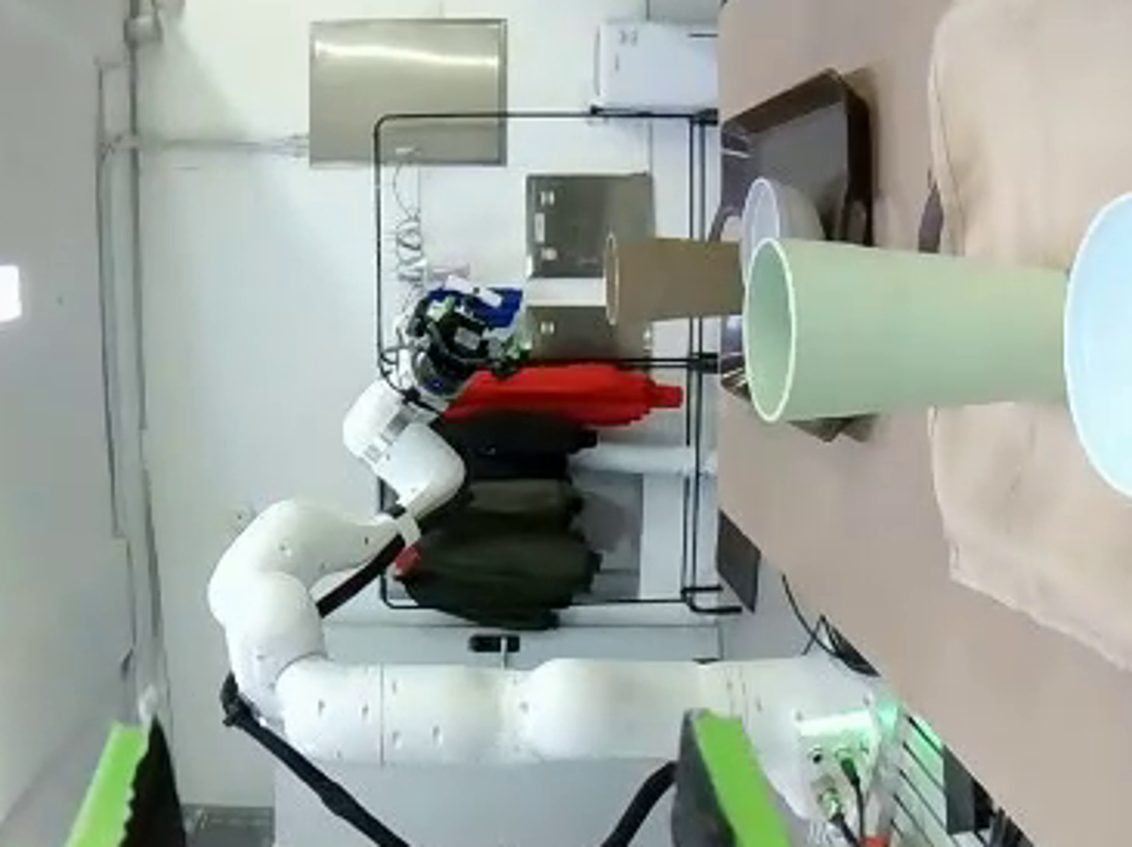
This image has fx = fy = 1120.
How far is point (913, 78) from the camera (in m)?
0.661
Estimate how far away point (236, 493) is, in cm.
478.8
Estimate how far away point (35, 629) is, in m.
3.684
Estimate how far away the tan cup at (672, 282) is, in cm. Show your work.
True size: about 7.4 cm
Endpoints: (672, 239), (672, 319)
Size in the image = 319 - 239 = 80 px
Distance = focal length * true size / size in the image = 1120 * 7.4 / 80 = 103.6 cm
